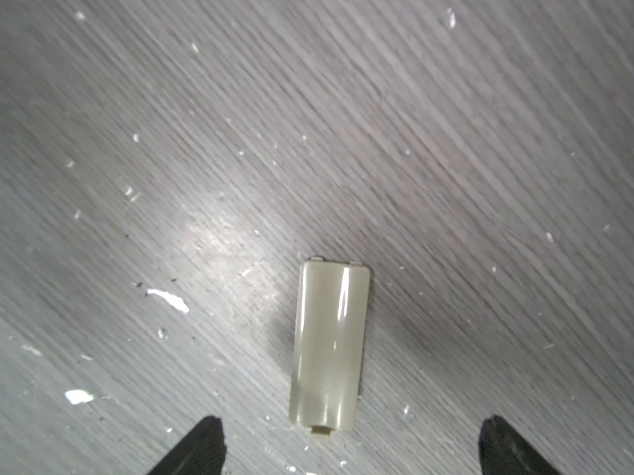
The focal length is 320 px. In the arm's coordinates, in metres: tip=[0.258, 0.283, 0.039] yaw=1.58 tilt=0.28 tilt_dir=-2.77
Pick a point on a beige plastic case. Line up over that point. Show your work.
Beige plastic case: at (333, 283)
Spot straight below the gripper: (355, 389)
Offset right in the image ≈ -0.008 m
Offset up in the image ≈ 0.035 m
Image right, in the arm's axes = (cos(yaw), sin(yaw)) = (cos(1.58), sin(1.58)) = (-0.009, 1.000)
Image up, in the arm's axes = (-sin(yaw), cos(yaw)) = (-1.000, -0.009)
Move = offset right · image right + offset up · image up = -0.008 · (-0.009, 1.000) + 0.035 · (-1.000, -0.009) = (-0.035, -0.008) m
New position = tip + move = (0.258, 0.283) + (-0.035, -0.008) = (0.223, 0.275) m
Distance to move = √((-0.035)² + (-0.008)²) = 0.036 m
Lined up already (within 0.02 m)? 0.036 ≥ 0.02, so no
